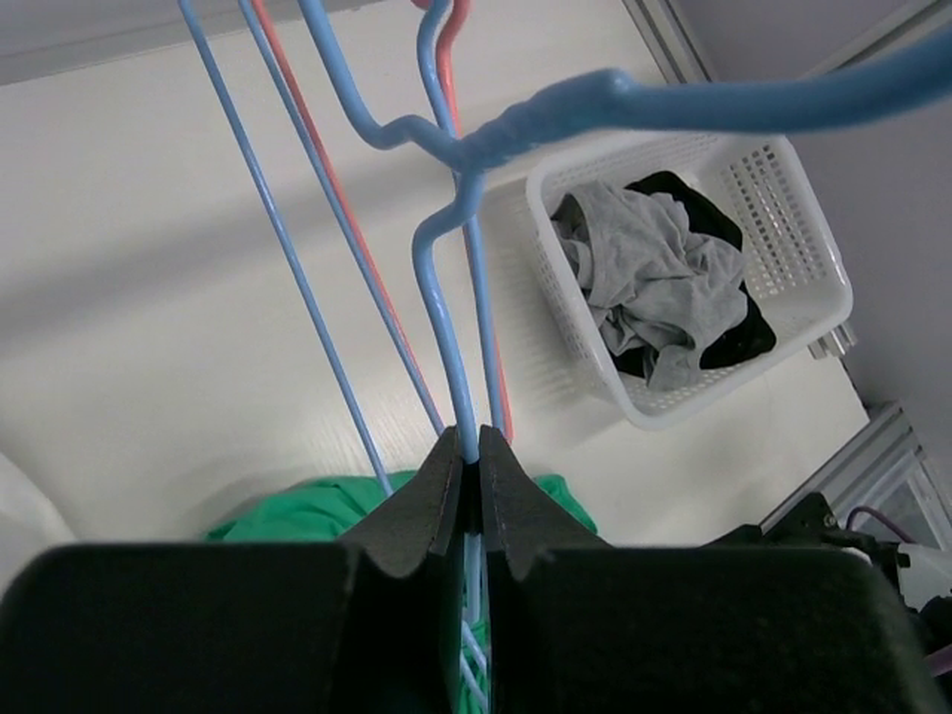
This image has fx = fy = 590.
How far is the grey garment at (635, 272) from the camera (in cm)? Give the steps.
Real size: about 16.7 cm
Edges: (578, 226), (717, 338)
Size in pixels = sqrt((717 - 578)^2 + (338 - 226)^2) = 179 px
Depth = focal length * real size / size in pixels = 590 * 16.7 / 179 = 55.0 cm
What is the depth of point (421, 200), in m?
0.585
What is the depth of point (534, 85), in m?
0.663
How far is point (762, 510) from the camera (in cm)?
68.2
